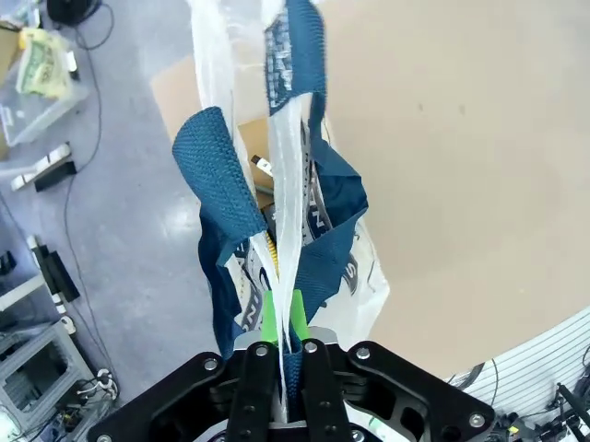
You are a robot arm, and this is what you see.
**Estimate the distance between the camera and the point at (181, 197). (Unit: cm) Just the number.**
131.0

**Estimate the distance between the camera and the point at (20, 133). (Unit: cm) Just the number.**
116.8

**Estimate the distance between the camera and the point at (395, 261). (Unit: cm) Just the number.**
44.2

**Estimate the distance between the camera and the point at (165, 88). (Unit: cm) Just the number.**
39.1

